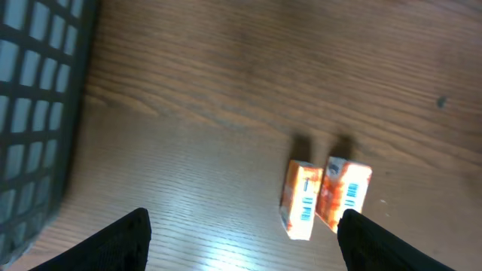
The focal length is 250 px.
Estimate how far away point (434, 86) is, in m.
0.301
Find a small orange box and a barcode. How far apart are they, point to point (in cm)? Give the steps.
Small orange box: at (303, 176), depth: about 24.3 cm
Barcode: at (354, 187), depth: about 24.6 cm
Gap across the image: about 5.3 cm
Depth gap = 24.6 - 24.3 = 0.3 cm
Total distance = sqrt(gap across the image^2 + depth gap^2) = sqrt(5.3^2 + 0.3^2) = 5.3 cm
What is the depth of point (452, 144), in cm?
30.5
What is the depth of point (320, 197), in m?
0.289
